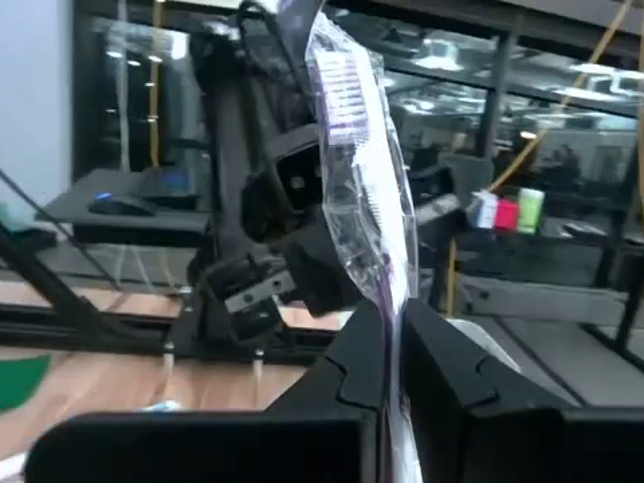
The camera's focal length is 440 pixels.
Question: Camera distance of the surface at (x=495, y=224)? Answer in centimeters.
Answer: Its depth is about 227.9 centimeters.

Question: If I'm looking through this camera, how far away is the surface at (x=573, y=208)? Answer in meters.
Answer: The surface at (x=573, y=208) sits about 3.629 meters away.

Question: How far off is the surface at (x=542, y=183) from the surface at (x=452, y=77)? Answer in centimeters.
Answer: roughly 118.4 centimeters

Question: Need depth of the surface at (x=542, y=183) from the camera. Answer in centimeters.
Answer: About 355.2 centimeters from the camera.

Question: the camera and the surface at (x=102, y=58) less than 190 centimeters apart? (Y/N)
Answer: N

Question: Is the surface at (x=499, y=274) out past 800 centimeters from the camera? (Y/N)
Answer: N

